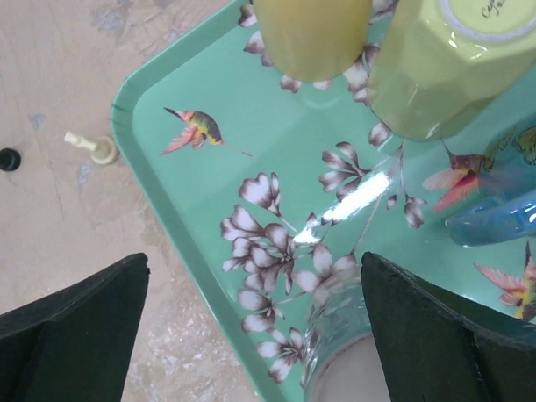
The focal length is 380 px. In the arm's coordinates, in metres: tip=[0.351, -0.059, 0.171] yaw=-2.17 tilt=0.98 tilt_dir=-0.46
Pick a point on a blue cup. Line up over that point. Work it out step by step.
Blue cup: at (531, 206)
Spot straight below the gripper: (291, 279)
Offset right in the picture ≈ 0.124 m
Offset up in the picture ≈ 0.035 m
Picture right, in the arm's axes = (cos(yaw), sin(yaw)) = (cos(-2.17), sin(-2.17)) = (-0.564, -0.826)
Picture up, in the arm's axes = (-sin(yaw), cos(yaw)) = (0.826, -0.564)
Move = offset right * picture right + offset up * picture up = 0.124 * (-0.564, -0.826) + 0.035 * (0.826, -0.564) = (-0.041, -0.122) m
Target = tip + move = (0.351, -0.059) + (-0.041, -0.122) = (0.310, -0.181) m
Length of the move = sqrt((-0.041)^2 + (-0.122)^2) = 0.129 m
Lined up already (within 0.02 m)? 0.129 >= 0.02, so no
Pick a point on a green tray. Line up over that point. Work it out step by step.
Green tray: at (175, 184)
Spot straight below the gripper: (291, 279)
Offset right in the picture ≈ -0.092 m
Offset up in the picture ≈ 0.076 m
Picture right, in the arm's axes = (cos(yaw), sin(yaw)) = (cos(-2.17), sin(-2.17)) = (-0.564, -0.826)
Picture up, in the arm's axes = (-sin(yaw), cos(yaw)) = (0.826, -0.564)
Move = offset right * picture right + offset up * picture up = -0.092 * (-0.564, -0.826) + 0.076 * (0.826, -0.564) = (0.115, 0.033) m
Target = tip + move = (0.351, -0.059) + (0.115, 0.033) = (0.466, -0.026) m
Length of the move = sqrt(0.115^2 + 0.033^2) = 0.120 m
Lined up already (within 0.02 m)? 0.120 >= 0.02, so no
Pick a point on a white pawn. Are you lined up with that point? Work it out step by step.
White pawn: at (92, 147)
Spot straight below the gripper: (291, 279)
Offset right in the picture ≈ -0.147 m
Offset up in the picture ≈ 0.100 m
Picture right, in the arm's axes = (cos(yaw), sin(yaw)) = (cos(-2.17), sin(-2.17)) = (-0.564, -0.826)
Picture up, in the arm's axes = (-sin(yaw), cos(yaw)) = (0.826, -0.564)
Move = offset right * picture right + offset up * picture up = -0.147 * (-0.564, -0.826) + 0.100 * (0.826, -0.564) = (0.166, 0.065) m
Target = tip + move = (0.351, -0.059) + (0.166, 0.065) = (0.517, 0.006) m
Length of the move = sqrt(0.166^2 + 0.065^2) = 0.178 m
Lined up (within 0.02 m)? 0.178 >= 0.02, so no
